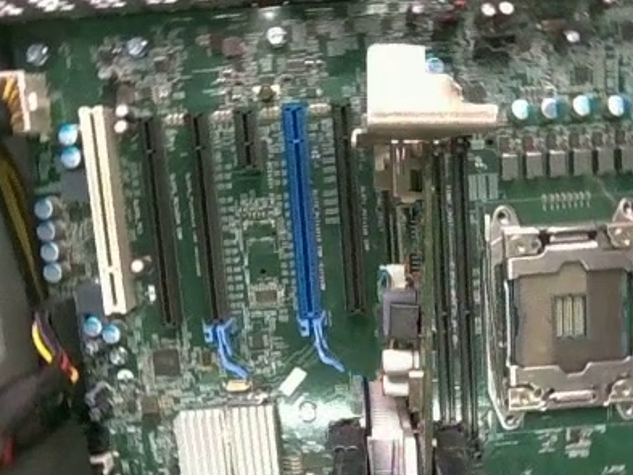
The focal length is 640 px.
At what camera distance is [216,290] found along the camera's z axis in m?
0.275

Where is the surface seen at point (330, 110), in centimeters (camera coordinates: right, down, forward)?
(0.7, -5.4, 27.1)

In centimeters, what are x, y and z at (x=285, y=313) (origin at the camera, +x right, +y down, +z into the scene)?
(-1.3, 3.4, 28.2)

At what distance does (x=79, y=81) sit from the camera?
27.5 cm

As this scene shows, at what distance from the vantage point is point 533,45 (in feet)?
0.874

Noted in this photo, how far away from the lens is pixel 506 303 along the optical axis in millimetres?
273

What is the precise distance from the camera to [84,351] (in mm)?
284

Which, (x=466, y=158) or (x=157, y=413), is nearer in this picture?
(x=466, y=158)

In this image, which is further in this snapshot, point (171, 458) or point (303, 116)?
point (171, 458)

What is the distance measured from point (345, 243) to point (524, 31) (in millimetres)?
118

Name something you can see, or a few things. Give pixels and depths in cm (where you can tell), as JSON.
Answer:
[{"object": "gpu", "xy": [395, 398]}, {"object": "empty CPU socket", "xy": [566, 301], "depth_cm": 27.5}, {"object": "motherboard", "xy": [264, 269], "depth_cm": 28.0}]

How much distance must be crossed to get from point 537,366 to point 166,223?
0.576 feet

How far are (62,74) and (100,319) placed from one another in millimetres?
105

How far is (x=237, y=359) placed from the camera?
285 mm

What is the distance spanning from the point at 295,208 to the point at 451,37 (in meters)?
0.098

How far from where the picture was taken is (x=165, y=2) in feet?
0.842

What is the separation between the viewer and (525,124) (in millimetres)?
269
